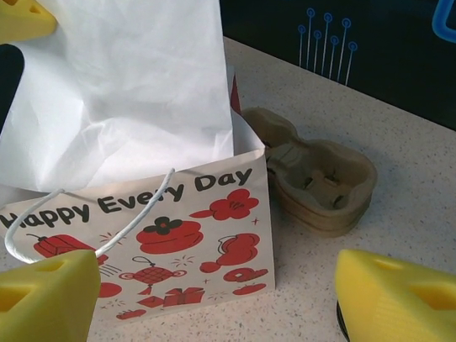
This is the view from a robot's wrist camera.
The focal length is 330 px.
Question: I need to line up with the white gift bag at pixel (193, 258). How far sideways?
Answer: left by 0.019 meters

Question: After a 0.3 meters push forward along its pointing axis, is the end effector still shy of the white gift bag at pixel (193, 258)? Reply YES or NO.
Answer: NO

